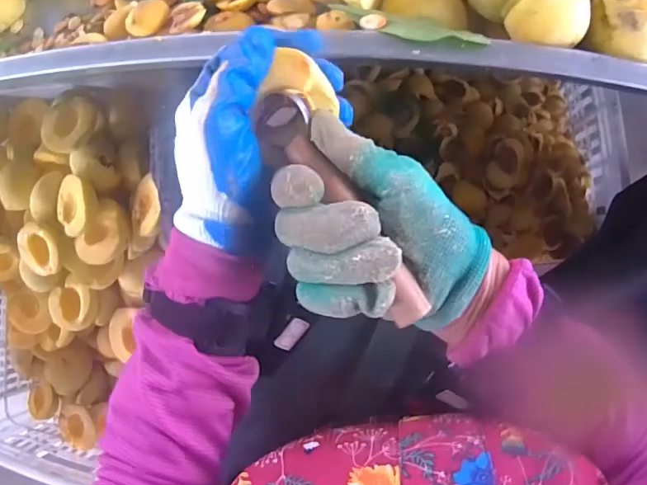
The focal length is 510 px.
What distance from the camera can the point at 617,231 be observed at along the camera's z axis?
0.379 meters

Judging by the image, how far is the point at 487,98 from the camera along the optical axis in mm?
601

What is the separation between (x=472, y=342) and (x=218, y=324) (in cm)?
14.6

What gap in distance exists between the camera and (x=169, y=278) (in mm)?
279

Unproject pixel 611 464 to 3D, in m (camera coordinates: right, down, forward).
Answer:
(0.181, 0.135, 0.256)

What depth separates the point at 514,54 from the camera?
32.1 centimetres

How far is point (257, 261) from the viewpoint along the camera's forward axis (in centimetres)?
29.8

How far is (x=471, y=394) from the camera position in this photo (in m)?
0.331

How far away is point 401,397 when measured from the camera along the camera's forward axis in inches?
14.15

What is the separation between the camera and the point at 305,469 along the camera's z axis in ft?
0.868

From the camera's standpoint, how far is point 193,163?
0.261m

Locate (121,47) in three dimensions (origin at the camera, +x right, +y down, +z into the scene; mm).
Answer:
(-155, -153, 351)

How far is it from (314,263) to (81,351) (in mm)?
513

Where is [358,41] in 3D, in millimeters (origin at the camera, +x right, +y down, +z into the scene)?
(26, -138, 329)
